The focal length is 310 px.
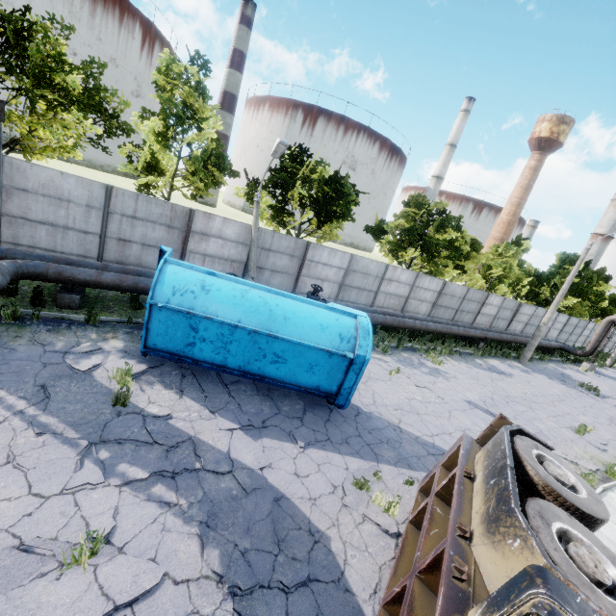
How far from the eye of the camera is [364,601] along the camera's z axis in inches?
179

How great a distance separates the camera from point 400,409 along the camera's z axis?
33.7 ft

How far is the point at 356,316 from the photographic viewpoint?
343 inches

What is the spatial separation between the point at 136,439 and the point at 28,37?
42.5 ft

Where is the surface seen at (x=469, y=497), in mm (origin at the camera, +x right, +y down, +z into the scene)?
(2100, 2463, 4012)

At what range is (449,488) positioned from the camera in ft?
15.1

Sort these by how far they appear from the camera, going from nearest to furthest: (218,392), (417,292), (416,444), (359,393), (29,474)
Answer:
(29,474), (218,392), (416,444), (359,393), (417,292)

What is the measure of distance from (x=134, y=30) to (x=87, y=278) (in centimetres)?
7768

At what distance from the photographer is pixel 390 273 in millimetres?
19359

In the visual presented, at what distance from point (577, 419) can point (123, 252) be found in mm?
21777

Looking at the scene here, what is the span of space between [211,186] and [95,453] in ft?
48.0

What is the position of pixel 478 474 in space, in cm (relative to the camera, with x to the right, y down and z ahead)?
(242, 235, 437)

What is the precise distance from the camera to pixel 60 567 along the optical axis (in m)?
3.83

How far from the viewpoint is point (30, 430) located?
5398mm

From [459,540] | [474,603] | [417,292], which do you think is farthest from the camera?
[417,292]

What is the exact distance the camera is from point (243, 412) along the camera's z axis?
751 centimetres

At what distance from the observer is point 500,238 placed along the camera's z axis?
77.1 metres

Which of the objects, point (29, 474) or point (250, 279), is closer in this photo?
point (29, 474)

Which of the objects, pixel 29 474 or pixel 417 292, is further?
pixel 417 292

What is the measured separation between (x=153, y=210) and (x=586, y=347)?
35.6 meters

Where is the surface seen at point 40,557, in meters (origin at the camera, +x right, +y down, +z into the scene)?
(-3.33, 3.11, 3.84)

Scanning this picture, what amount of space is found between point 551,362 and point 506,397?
633 inches
